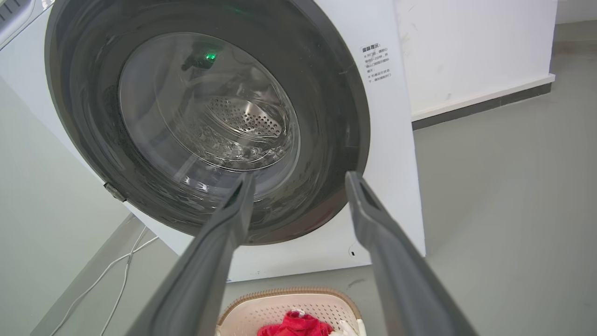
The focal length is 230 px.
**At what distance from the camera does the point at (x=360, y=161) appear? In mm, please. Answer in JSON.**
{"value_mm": 326}

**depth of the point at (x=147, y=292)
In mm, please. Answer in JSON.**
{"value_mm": 792}

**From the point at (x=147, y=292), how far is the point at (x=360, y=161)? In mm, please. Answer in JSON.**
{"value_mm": 895}

